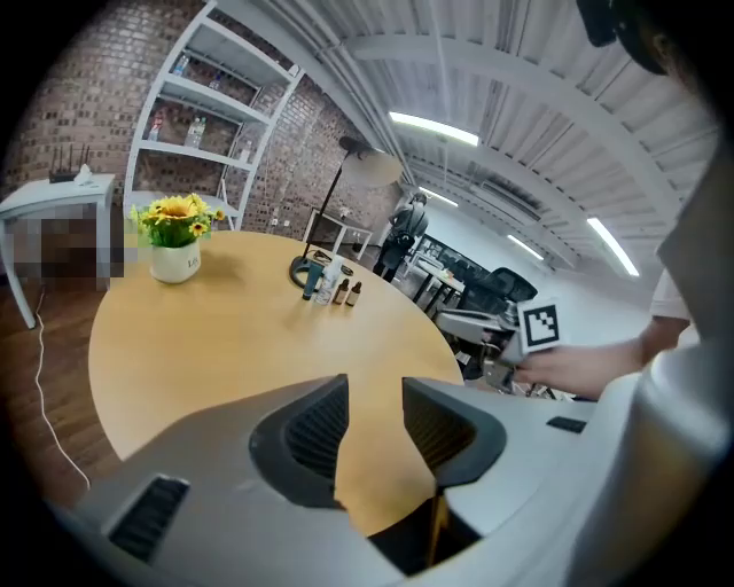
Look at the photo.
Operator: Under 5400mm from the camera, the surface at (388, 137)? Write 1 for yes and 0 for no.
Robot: 1
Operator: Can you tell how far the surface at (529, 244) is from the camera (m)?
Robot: 4.001m
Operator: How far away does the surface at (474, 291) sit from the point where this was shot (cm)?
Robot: 97.3cm
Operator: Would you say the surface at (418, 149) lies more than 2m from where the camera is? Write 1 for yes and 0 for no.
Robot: 1
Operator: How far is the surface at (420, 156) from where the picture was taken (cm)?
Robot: 362.5cm
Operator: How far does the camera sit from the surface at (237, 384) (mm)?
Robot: 198mm
